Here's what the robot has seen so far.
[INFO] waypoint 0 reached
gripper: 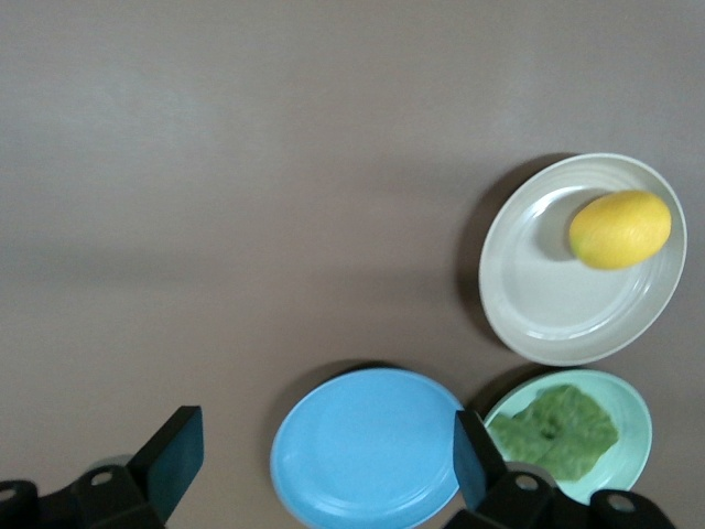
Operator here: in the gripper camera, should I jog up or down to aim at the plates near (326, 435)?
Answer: down
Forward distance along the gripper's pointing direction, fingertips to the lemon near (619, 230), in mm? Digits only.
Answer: 181
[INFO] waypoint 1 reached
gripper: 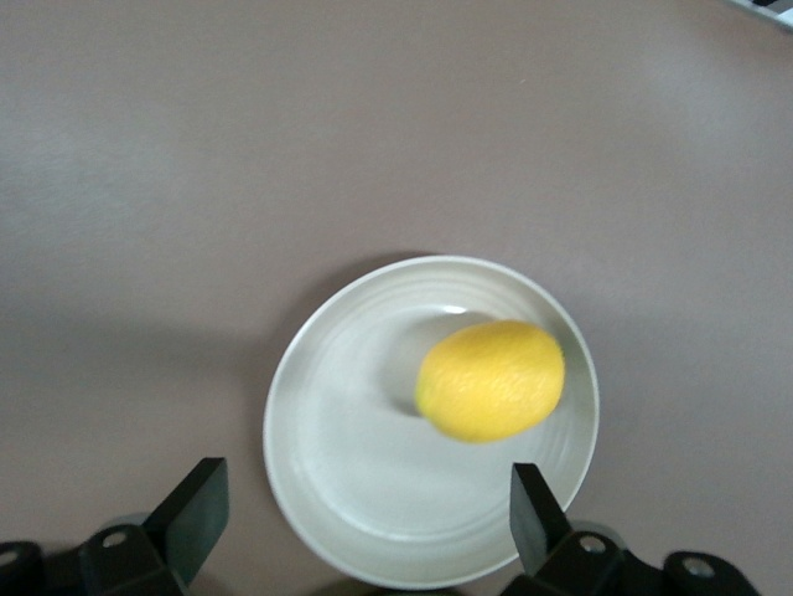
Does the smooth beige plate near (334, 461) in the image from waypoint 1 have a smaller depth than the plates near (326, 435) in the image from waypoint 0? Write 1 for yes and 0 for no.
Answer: 1
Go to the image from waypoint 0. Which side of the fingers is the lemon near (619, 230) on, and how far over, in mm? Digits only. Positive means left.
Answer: -220
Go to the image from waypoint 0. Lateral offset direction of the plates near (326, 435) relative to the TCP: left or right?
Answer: left
